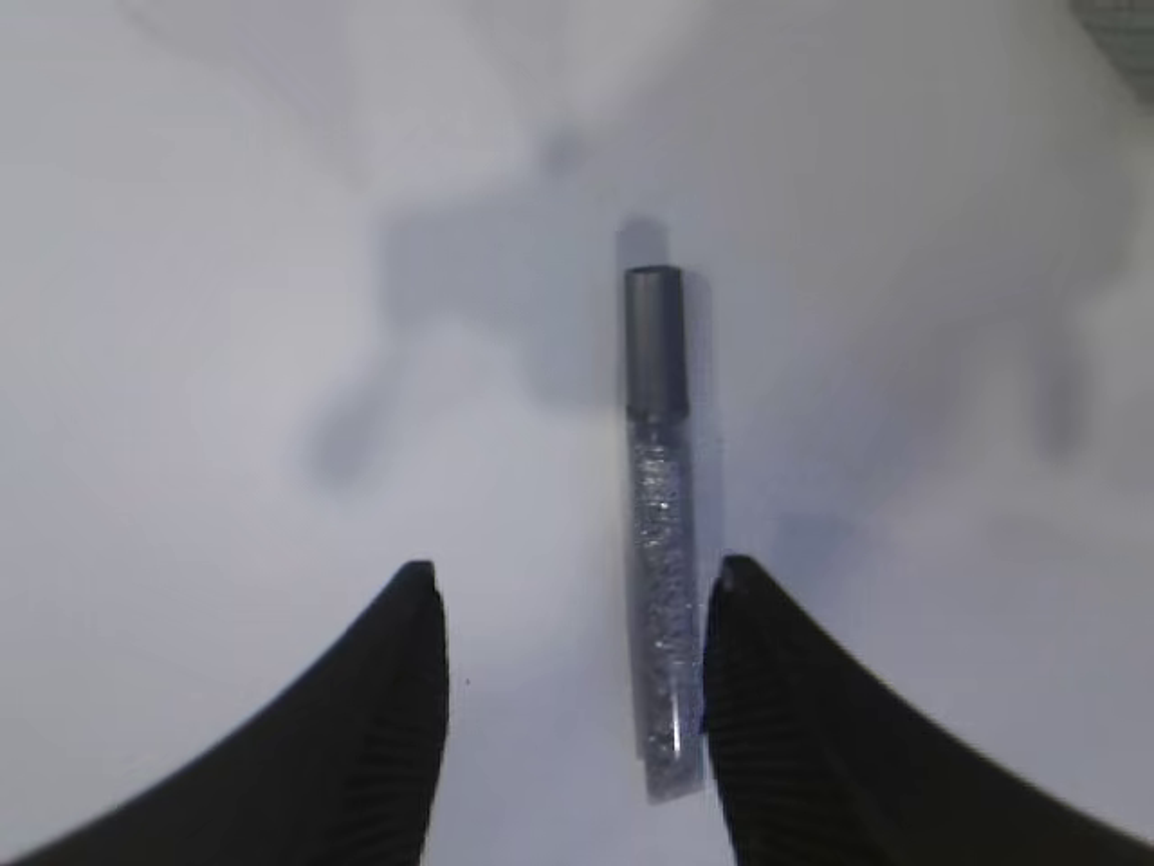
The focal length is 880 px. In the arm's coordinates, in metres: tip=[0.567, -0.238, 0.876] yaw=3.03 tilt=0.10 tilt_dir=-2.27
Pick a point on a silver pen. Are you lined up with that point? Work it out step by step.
Silver pen: at (660, 525)
Going straight down, the gripper lands at: (545, 392)
Offset right in the image ≈ 0.025 m
Offset up in the image ≈ -0.026 m
Image right, in the arm's axes = (cos(yaw), sin(yaw)) = (cos(3.03), sin(3.03)) = (-0.994, 0.111)
Image up, in the arm's axes = (-sin(yaw), cos(yaw)) = (-0.111, -0.994)
Move = offset right · image right + offset up · image up = 0.025 · (-0.994, 0.111) + (-0.026) · (-0.111, -0.994) = (-0.022, 0.029) m
Target = tip + move = (0.567, -0.238) + (-0.022, 0.029) = (0.545, -0.209) m
Length of the move = √((-0.022)² + 0.029²) = 0.036 m
Lined up (within 0.02 m)? 0.036 ≥ 0.02, so no
